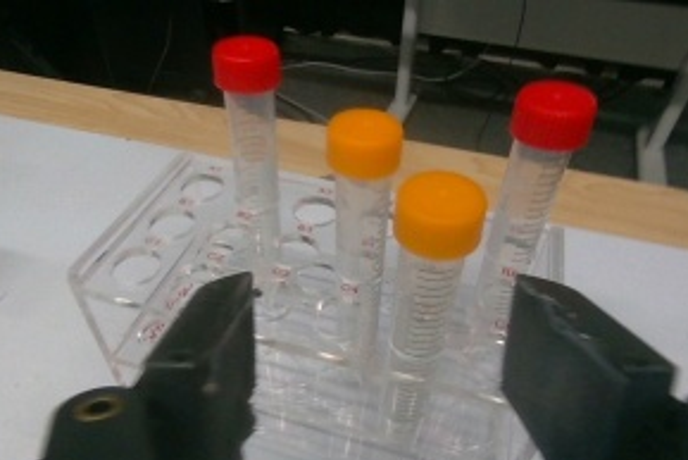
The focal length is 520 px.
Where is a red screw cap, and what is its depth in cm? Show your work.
Position in the image: (244, 53)
Edges: (213, 64), (279, 64)
Size in the image = 279 - 213 = 66 px
Actual size ≈ 2.1 cm
Depth = focal length * actual size / size in the image = 520 * 2.1 / 66 = 16.5 cm
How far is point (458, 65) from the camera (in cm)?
186.1
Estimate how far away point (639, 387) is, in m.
0.07
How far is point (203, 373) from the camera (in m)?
0.07
